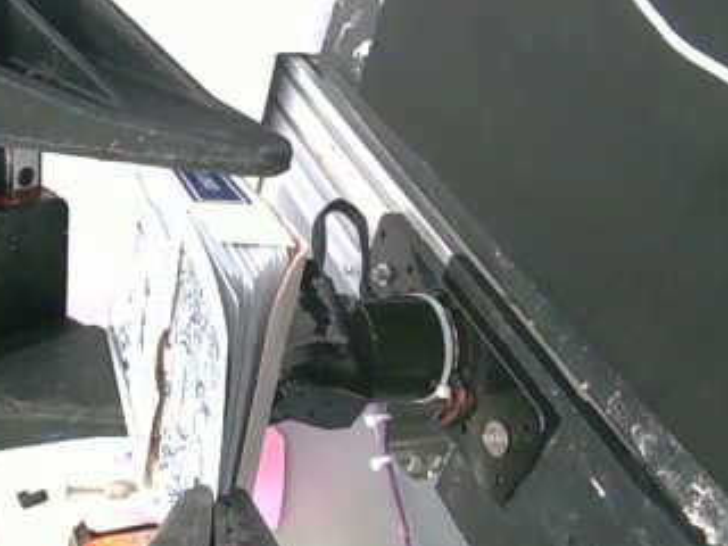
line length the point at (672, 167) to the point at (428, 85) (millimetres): 198
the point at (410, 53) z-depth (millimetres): 577
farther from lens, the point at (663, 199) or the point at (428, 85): point at (428, 85)
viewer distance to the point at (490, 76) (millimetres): 508
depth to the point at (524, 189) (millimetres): 483
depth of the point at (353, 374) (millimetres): 479
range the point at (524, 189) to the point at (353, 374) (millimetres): 128
